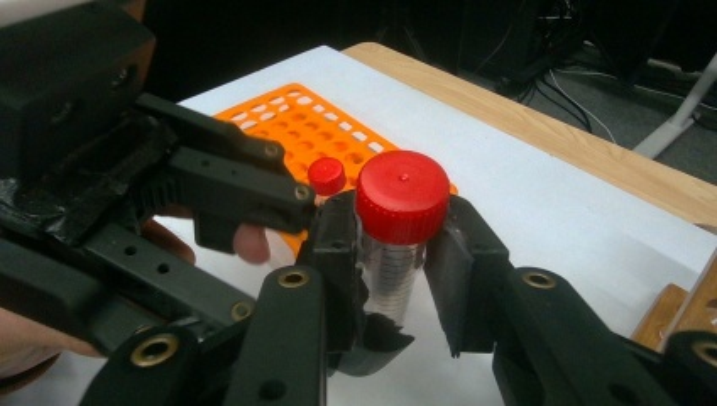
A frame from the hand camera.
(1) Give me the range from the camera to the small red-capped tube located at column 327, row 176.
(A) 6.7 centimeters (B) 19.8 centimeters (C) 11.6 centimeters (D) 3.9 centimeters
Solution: B
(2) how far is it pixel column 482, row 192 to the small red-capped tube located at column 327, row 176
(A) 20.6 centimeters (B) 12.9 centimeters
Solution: A
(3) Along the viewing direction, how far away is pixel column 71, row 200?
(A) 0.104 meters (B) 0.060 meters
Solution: A
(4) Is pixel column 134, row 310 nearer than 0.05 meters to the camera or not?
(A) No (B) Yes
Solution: A
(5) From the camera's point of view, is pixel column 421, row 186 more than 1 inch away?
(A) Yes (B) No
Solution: A
